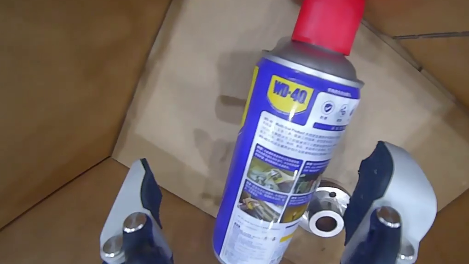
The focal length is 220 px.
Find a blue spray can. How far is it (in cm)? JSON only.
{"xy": [291, 133], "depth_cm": 11.5}
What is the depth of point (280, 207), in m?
0.14
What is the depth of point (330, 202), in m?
0.20
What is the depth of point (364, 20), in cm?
14.2
